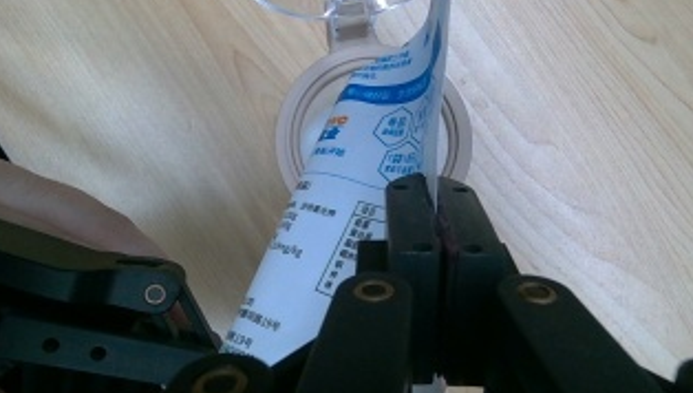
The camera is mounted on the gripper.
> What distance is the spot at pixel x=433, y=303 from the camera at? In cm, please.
Approx. 8.2 centimetres.
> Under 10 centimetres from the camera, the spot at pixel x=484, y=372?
Yes.
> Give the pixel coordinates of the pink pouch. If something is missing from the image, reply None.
None
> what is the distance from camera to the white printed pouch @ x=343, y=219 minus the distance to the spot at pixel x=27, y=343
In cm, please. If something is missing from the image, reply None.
Approx. 2.7 centimetres.
